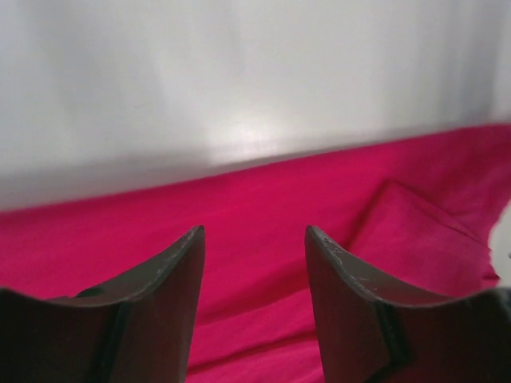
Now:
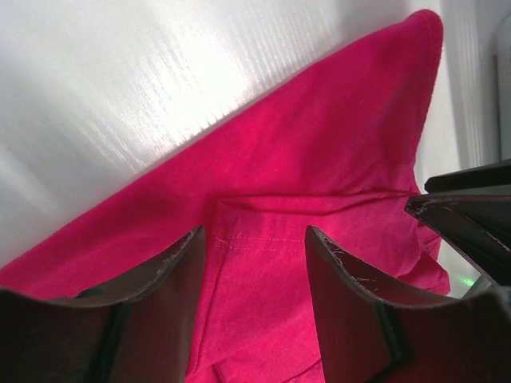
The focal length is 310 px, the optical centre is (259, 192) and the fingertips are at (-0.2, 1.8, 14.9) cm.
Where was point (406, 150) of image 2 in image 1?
[497, 208]
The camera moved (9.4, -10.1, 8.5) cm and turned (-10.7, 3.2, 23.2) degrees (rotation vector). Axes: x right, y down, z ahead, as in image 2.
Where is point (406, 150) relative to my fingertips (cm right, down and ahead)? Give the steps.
Match in image 1: (497, 208)
Lens distortion: small
Corrected for the turn = (497, 208) rotated by (10.7, -3.2, -23.2) degrees = (455, 60)
Parallax in y = 60 - 150 = -90 px
Pixels from centre = 60 - 192 = -132 px
Depth = (focal length · move down - pixels from centre · move ahead) / parallax = (310 · (-10.1) - (-132) · 8.5) / (-90) = (-3131 - (-1122)) / (-90) = -2009 / (-90) = 22.3 cm
Right of the camera = (x - centre x) · depth / focal length = (406 - 259) · 22.3 / 310 = 10.6 cm
Down from the camera = (y - centre y) · depth / focal length = (150 - 192) · 22.3 / 310 = -3.0 cm
Offset = (right, down, depth) - fingertips = (10.6, -3.0, 22.3) - (-0.2, 1.8, 14.9) = (10.8, -4.8, 7.4) cm
If I closed now, would that point be between the fingertips? no
